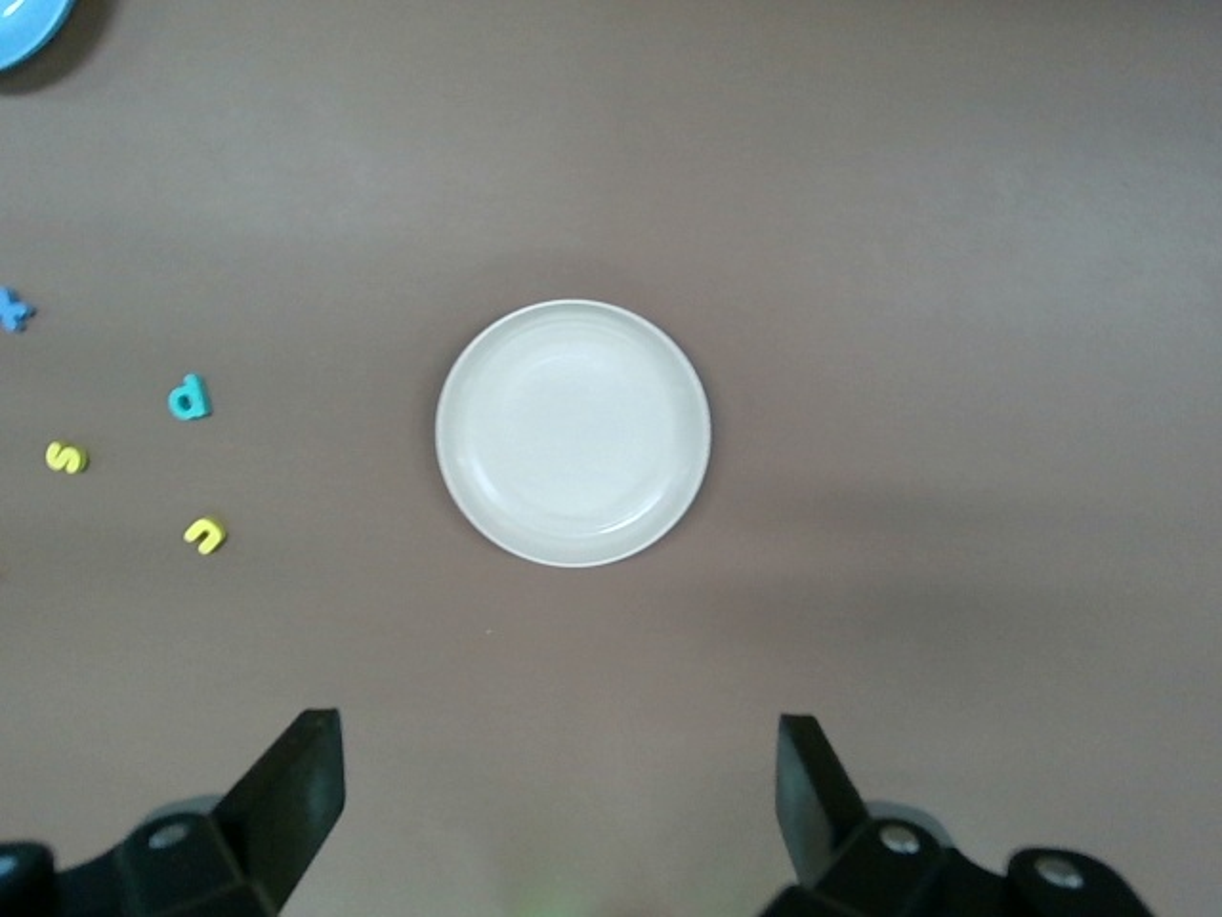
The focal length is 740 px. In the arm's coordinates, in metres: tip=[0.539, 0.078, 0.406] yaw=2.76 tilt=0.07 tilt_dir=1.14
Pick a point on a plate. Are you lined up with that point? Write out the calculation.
Plate: at (575, 428)
Going straight down, the gripper lands at: (597, 443)
Gap right in the picture ≈ -0.017 m
Gap up in the picture ≈ 0.012 m
Picture right, in the arm's axes = (cos(yaw), sin(yaw)) = (cos(2.76), sin(2.76)) = (-0.928, 0.372)
Picture up, in the arm's axes = (-sin(yaw), cos(yaw)) = (-0.372, -0.928)
Move = gap right × picture right + gap up × picture up = -0.017 × (-0.928, 0.372) + 0.012 × (-0.372, -0.928) = (0.011, -0.017) m
New position = tip + move = (0.539, 0.078) + (0.011, -0.017) = (0.550, 0.061) m
Distance to move = √(0.011² + (-0.017)²) = 0.02025 m
Lined up (within 0.02 m)? 0.02025 ≥ 0.02, so no
